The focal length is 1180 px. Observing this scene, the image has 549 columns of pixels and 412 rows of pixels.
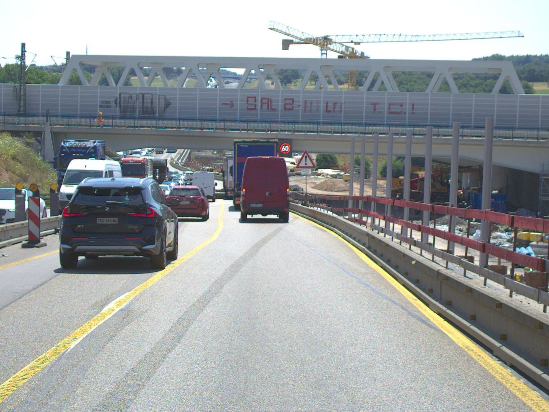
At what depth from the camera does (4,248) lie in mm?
25916

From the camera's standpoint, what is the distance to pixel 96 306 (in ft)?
46.5

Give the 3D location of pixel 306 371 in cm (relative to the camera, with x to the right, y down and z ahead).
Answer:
(26, 134, 962)

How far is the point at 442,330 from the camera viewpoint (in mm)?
12353

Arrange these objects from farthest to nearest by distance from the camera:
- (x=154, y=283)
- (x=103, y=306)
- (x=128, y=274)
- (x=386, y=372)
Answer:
(x=128, y=274), (x=154, y=283), (x=103, y=306), (x=386, y=372)

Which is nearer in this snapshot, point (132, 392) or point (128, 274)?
point (132, 392)

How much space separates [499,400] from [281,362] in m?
2.23

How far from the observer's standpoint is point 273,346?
1096 cm

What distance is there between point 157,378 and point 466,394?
237 cm

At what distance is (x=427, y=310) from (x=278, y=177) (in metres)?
32.5

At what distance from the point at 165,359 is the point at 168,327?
2212mm

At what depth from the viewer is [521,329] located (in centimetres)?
1002

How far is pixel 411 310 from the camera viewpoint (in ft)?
47.0

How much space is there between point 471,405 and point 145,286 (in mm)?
9228

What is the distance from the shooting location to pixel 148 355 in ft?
33.6

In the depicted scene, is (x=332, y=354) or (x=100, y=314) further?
(x=100, y=314)

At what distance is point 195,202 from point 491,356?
36707 mm

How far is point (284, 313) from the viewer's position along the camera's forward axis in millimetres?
13788

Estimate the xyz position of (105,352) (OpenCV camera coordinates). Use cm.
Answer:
(-151, 129, 1046)

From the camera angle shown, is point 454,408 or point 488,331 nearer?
point 454,408

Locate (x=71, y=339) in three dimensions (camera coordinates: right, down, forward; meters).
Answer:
(-1.95, 1.27, 11.27)

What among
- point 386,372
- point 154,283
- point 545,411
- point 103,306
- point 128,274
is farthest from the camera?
point 128,274

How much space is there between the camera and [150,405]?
7998mm
